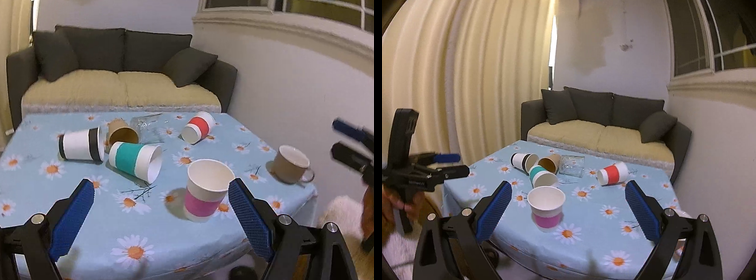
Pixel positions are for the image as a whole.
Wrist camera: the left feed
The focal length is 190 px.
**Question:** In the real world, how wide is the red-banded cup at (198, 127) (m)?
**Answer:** 0.066 m

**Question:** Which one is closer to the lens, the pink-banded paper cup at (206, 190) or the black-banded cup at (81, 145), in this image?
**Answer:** The pink-banded paper cup

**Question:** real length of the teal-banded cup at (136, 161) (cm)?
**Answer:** 10.9 cm

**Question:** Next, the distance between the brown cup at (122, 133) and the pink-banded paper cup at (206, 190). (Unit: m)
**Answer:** 0.239 m

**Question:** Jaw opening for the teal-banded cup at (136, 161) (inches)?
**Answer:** 2.5 in

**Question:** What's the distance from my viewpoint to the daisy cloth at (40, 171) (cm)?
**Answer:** 32.2 cm

